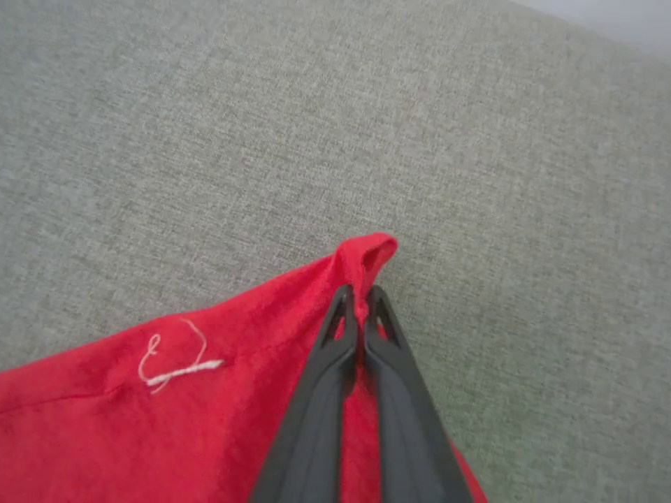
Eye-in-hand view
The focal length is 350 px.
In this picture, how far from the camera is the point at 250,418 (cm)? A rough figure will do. 11 centimetres.
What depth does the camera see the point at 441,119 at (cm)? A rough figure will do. 15 centimetres.
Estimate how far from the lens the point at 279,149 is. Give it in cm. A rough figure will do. 14 centimetres.
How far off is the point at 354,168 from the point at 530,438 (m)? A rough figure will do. 0.12 metres.
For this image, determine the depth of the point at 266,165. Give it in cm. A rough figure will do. 14 centimetres.
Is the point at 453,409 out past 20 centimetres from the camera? No.
